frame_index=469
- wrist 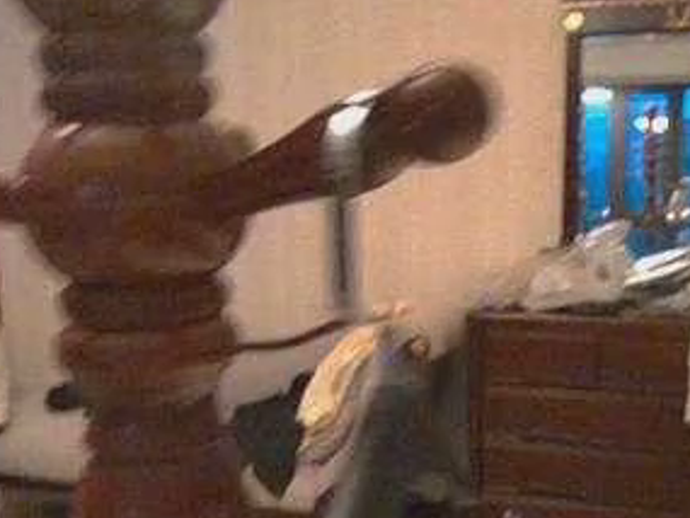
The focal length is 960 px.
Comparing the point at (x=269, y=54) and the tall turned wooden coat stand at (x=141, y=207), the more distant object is the point at (x=269, y=54).
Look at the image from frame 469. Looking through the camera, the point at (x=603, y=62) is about 3.21 m away.
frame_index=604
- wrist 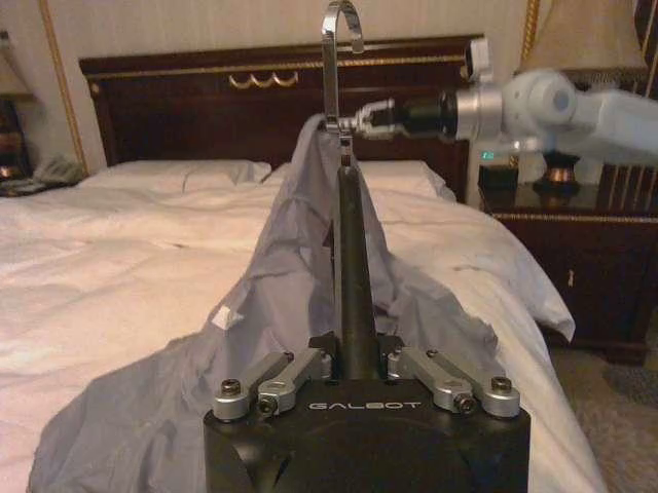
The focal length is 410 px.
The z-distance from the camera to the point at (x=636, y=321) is 1.46 m.
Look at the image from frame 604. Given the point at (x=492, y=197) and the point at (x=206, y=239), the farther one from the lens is the point at (x=492, y=197).
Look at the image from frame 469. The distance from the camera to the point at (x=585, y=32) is 3.22 m.
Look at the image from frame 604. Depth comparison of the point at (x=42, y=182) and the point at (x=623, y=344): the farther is the point at (x=42, y=182).
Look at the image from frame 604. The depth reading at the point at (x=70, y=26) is 2.08 m.
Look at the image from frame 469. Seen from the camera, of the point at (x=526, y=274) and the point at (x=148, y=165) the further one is the point at (x=526, y=274).
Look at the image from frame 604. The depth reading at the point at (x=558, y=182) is 1.61 m.
